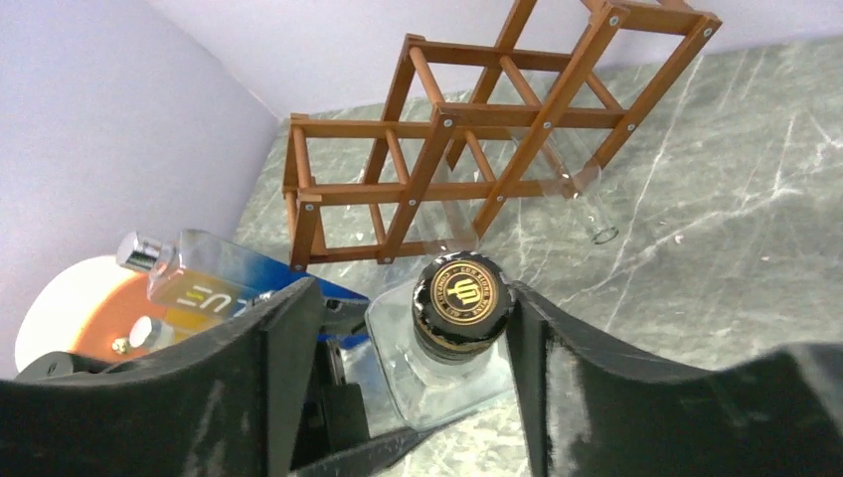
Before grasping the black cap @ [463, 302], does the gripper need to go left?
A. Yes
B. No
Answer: B.
